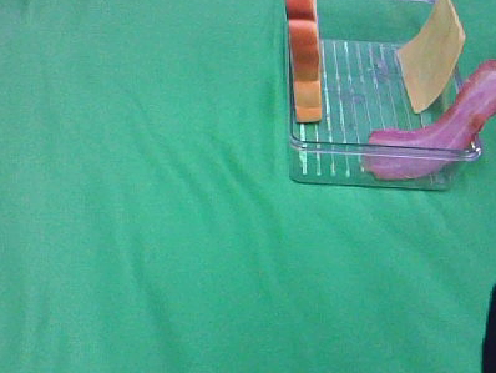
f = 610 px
Input: Camera view: the bacon near (x=486, y=90) left or right of the gripper?
Output: right
Input: Along the approach vector, what's the offset from the TCP to the bacon near (x=486, y=90) (cm)?
Output: about 32 centimeters
